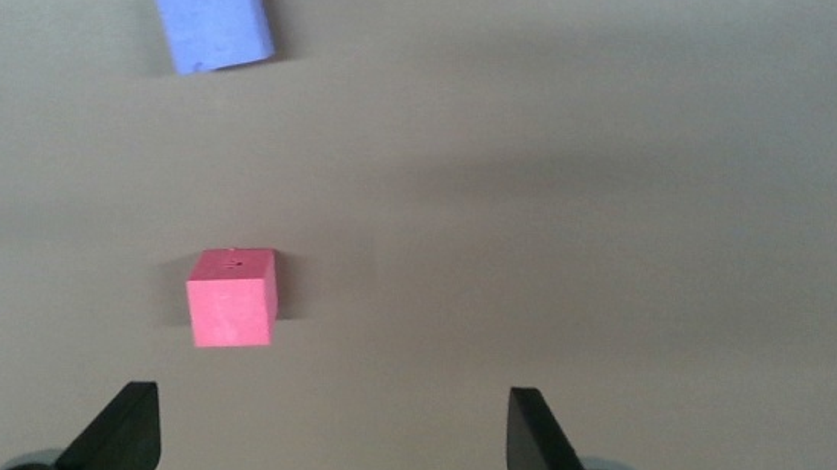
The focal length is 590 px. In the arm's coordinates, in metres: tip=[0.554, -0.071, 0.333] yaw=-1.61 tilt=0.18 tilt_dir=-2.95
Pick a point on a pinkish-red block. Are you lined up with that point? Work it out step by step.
Pinkish-red block: pixel (232, 299)
Spot straight below the gripper: (341, 164)
Error right in the image ≈ -0.087 m
Error up in the image ≈ -0.094 m
Image right, in the arm's axes = (cos(yaw), sin(yaw)) = (cos(-1.61), sin(-1.61)) = (-0.039, -0.999)
Image up, in the arm's axes = (-sin(yaw), cos(yaw)) = (0.999, -0.039)
Move = error right × image right + error up × image up = -0.087 × (-0.039, -0.999) + (-0.094) × (0.999, -0.039) = (-0.091, 0.091) m
New position = tip + move = (0.554, -0.071) + (-0.091, 0.091) = (0.463, 0.020) m
Distance to move = √((-0.091)² + 0.091²) = 0.129 m
Lined up (within 0.02 m)? 0.129 ≥ 0.02, so no
